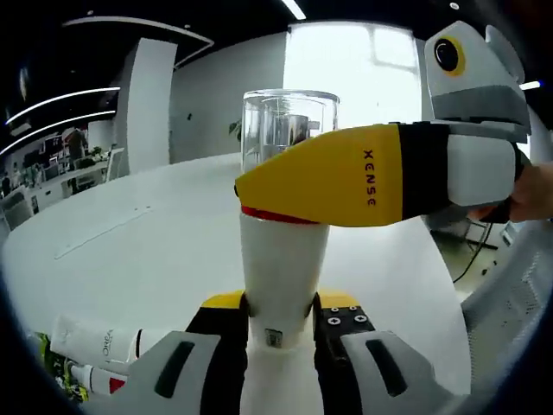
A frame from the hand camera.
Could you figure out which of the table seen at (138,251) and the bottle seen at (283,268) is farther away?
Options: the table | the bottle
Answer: the table
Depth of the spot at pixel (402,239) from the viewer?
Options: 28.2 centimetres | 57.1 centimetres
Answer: 28.2 centimetres
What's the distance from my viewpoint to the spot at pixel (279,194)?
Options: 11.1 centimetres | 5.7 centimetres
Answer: 5.7 centimetres
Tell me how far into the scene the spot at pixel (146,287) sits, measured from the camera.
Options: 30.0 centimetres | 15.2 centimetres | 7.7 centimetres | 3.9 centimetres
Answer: 15.2 centimetres
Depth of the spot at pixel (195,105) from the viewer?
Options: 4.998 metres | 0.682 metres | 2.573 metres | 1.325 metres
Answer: 2.573 metres
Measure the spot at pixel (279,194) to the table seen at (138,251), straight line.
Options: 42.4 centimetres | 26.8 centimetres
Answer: 26.8 centimetres
